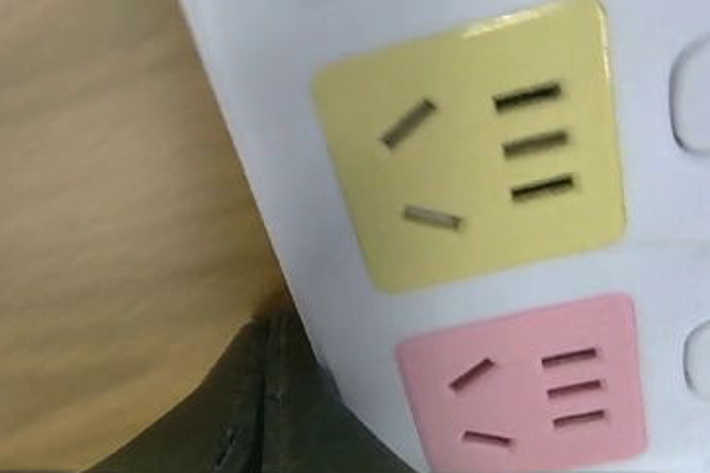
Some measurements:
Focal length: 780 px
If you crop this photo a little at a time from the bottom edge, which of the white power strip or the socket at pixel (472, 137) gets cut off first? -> the socket
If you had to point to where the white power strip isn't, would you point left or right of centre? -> left
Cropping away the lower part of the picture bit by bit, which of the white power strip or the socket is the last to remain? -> the white power strip
